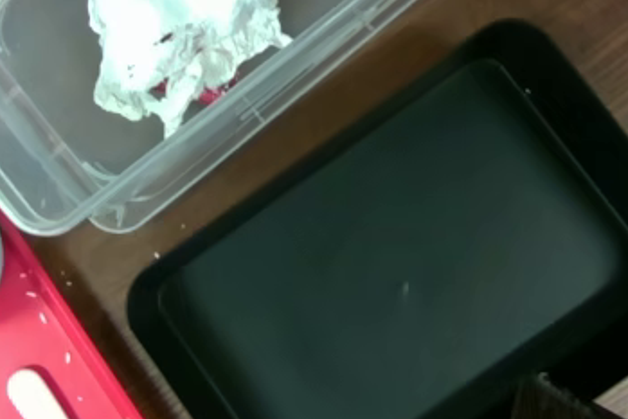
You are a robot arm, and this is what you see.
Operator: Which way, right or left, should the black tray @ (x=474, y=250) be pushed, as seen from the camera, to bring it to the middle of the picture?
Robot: left
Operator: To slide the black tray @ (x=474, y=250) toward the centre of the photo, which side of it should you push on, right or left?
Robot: right
